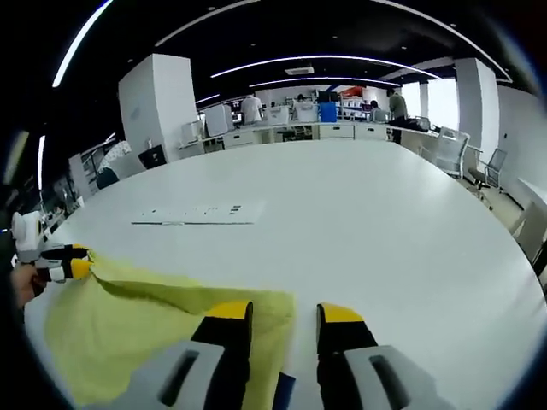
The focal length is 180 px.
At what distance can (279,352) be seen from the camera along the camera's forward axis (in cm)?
9.6

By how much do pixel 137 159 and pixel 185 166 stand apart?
4.182ft

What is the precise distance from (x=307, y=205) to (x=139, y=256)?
257 millimetres

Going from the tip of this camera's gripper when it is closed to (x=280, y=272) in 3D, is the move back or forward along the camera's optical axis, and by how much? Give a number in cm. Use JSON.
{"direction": "forward", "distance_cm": 3.1}

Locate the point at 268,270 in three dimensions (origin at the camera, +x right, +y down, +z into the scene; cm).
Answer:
(-1.2, 4.7, 16.2)

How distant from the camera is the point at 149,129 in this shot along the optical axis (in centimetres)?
187.2

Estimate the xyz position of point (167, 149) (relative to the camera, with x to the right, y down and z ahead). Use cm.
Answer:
(-162.2, -100.5, 206.0)

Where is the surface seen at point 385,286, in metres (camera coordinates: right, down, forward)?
(0.087, 0.057, 0.126)

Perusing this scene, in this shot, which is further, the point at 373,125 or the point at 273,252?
the point at 373,125

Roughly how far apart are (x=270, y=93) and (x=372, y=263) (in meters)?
6.804

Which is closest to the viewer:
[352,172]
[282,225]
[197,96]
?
[282,225]

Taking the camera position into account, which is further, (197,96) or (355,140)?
(197,96)

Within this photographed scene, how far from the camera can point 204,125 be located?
1992 millimetres

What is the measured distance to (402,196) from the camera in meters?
0.247

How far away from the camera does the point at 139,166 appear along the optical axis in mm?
1341

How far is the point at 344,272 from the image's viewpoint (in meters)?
0.147

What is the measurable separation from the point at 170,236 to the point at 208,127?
2.200 metres

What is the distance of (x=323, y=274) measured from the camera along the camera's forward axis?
15.0 cm

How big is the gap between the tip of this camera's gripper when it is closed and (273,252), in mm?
62

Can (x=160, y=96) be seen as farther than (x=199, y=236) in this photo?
Yes

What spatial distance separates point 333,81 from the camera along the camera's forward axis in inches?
183.00

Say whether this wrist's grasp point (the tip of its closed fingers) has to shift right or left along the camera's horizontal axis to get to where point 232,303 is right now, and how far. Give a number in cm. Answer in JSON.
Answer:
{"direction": "left", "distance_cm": 4.2}

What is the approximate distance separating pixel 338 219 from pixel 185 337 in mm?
204

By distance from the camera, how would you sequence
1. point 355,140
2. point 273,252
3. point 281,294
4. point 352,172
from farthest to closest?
point 355,140
point 352,172
point 273,252
point 281,294

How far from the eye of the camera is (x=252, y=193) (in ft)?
1.028

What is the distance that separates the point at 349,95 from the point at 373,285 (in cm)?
646.6

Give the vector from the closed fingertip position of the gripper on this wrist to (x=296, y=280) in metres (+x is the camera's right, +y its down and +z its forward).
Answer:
(0.001, -0.002, 0.021)
